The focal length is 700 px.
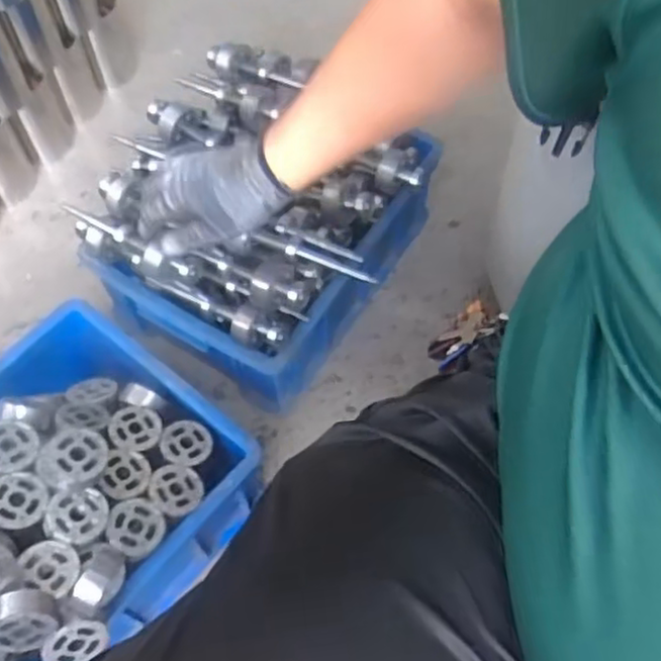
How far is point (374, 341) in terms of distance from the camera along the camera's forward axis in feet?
3.00

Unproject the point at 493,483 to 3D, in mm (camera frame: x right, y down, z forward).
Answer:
(92, 86, 393)

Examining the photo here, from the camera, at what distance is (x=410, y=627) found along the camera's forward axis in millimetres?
333

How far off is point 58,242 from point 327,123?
608 millimetres

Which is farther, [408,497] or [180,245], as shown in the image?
[180,245]

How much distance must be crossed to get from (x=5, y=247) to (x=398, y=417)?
2.459 feet

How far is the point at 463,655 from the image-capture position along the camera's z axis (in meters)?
0.34

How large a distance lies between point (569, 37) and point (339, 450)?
283 mm

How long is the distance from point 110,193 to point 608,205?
2.017 ft

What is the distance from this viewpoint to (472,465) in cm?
40.2

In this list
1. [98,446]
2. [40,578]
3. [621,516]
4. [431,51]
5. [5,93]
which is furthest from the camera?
[5,93]

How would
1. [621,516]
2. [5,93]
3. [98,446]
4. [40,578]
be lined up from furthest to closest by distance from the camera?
1. [5,93]
2. [98,446]
3. [40,578]
4. [621,516]

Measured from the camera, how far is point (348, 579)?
1.112 feet

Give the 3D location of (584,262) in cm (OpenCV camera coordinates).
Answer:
(11.9, -3.2, 32.6)

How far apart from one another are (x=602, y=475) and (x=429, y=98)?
0.959 ft

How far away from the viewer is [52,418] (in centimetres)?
69.0

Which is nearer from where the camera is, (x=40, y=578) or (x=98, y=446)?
(x=40, y=578)

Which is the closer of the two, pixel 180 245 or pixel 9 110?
pixel 180 245

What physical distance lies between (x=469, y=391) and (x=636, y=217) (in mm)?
215

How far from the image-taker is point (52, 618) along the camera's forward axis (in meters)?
0.54

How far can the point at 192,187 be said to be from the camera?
0.62 metres

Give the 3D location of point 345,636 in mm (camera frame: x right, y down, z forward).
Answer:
(7, 140, 319)

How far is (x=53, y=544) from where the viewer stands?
0.59 meters
